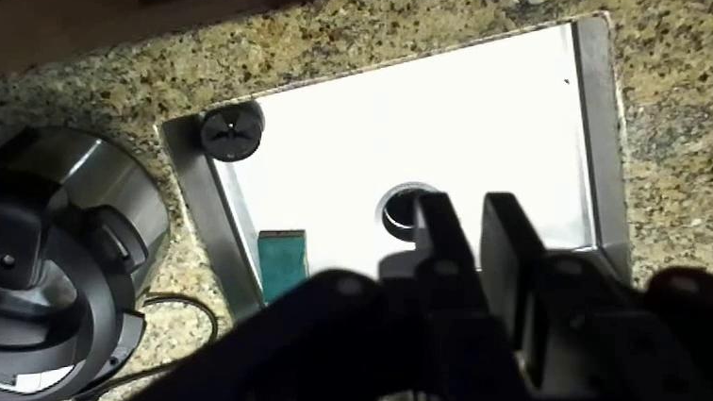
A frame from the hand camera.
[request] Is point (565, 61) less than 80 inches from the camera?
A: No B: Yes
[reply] B
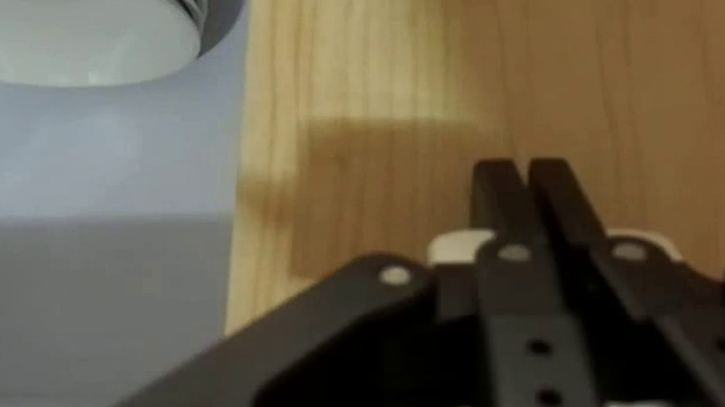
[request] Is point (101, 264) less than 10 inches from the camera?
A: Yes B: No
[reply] B
